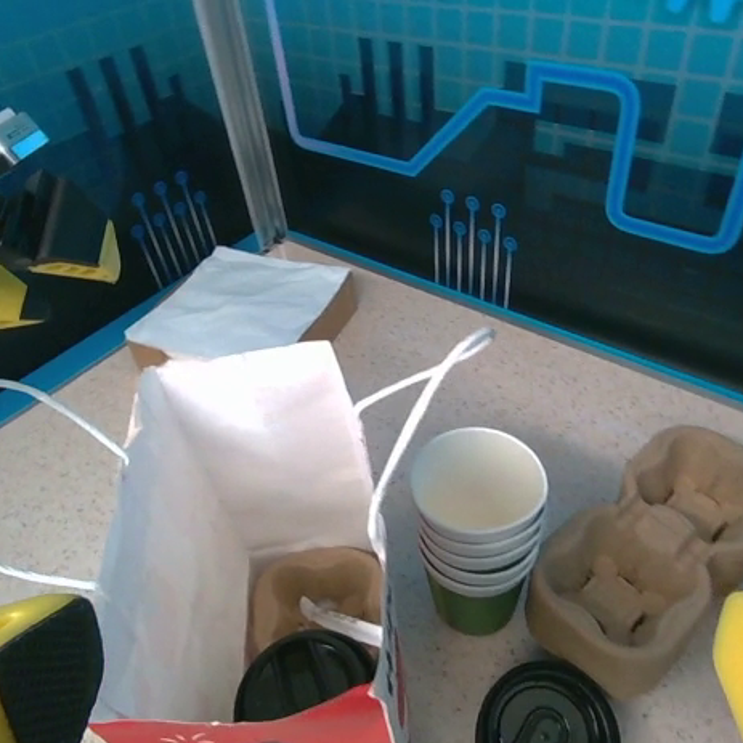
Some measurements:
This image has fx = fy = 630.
Printing this photo line by line beginning at the top, would the paper cup start printing later than the black lid? no
If you traced a finger across the picture starting from its right side, would it hit the brown carrier after the paper cup? no
After a quarter turn to the right, which edge would the brown carrier be closer to, the top or bottom? bottom
Which edge of the photo, left or right, is the black lid nearer to? right
In a coordinate system for this image where y increases upward, would the black lid get a lower y value than the brown carrier? yes
Does dragging the black lid rightward take it away from the middle of the image? yes
